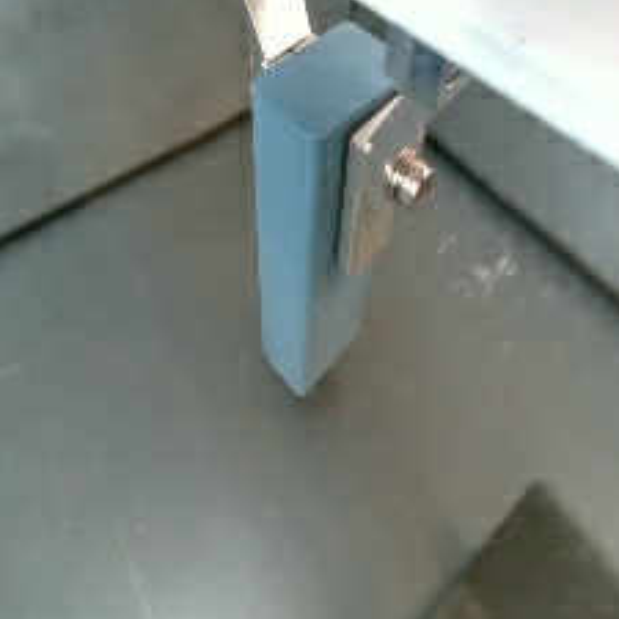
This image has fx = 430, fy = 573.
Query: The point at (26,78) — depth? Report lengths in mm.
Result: approx. 245 millimeters
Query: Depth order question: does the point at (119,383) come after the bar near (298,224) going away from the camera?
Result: yes
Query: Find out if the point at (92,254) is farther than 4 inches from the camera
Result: yes
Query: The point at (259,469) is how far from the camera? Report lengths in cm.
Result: approx. 19.1 centimeters
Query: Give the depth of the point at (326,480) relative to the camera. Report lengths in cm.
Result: approx. 19.0 centimeters
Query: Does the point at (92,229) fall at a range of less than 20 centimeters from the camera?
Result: no
